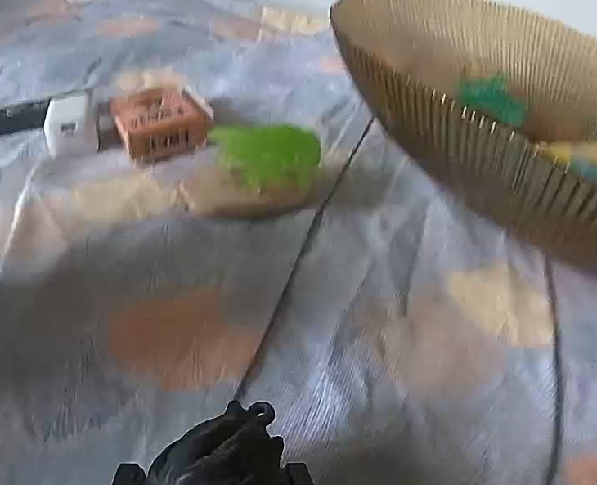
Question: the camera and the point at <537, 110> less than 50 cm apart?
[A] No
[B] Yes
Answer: [B] Yes

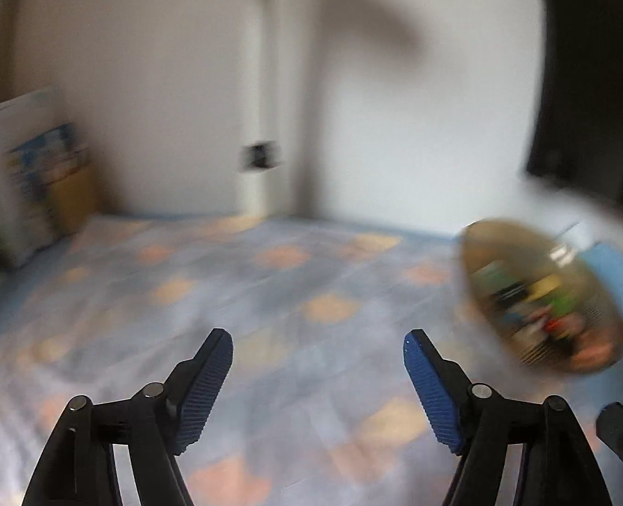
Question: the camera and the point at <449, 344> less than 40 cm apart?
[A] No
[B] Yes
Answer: [B] Yes

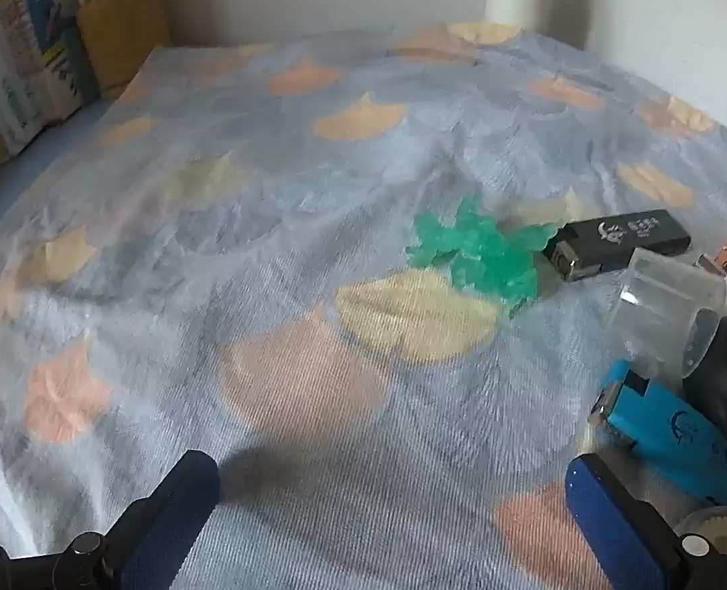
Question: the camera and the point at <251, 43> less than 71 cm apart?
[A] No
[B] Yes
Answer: [B] Yes

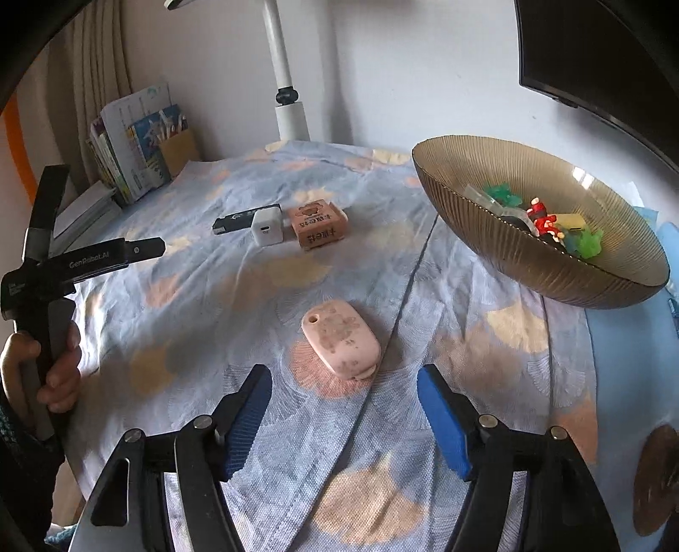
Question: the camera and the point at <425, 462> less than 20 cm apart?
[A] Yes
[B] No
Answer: [A] Yes

